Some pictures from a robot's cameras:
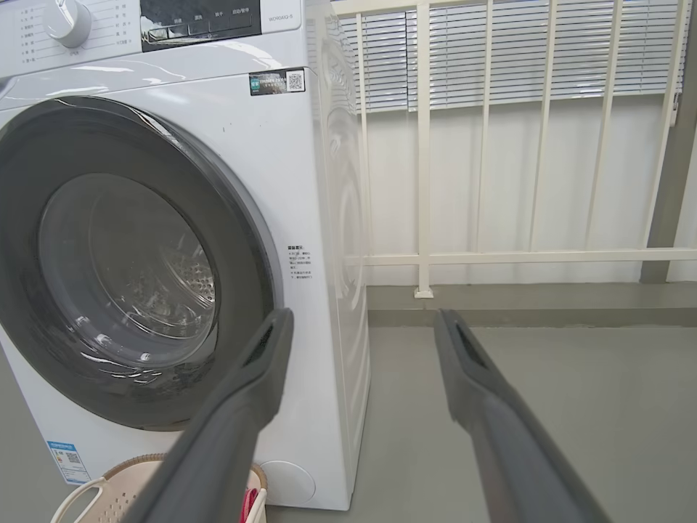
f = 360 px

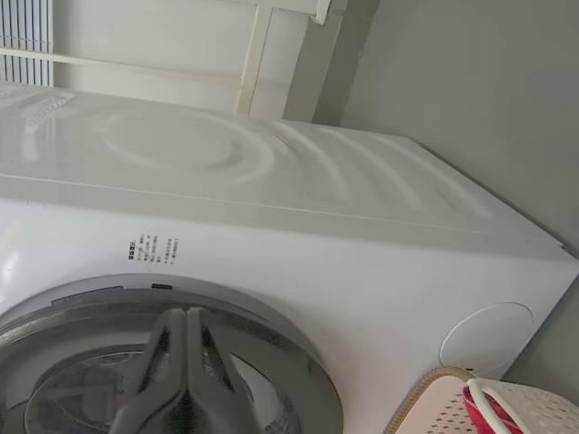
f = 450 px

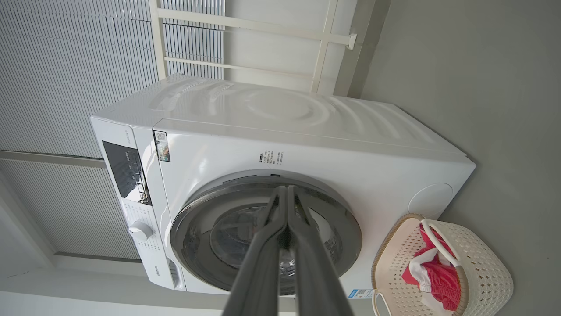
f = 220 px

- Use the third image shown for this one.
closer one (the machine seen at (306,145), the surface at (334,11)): The machine seen at (306,145)
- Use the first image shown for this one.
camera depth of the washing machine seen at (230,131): 455 mm
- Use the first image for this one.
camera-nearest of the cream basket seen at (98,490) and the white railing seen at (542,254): The cream basket
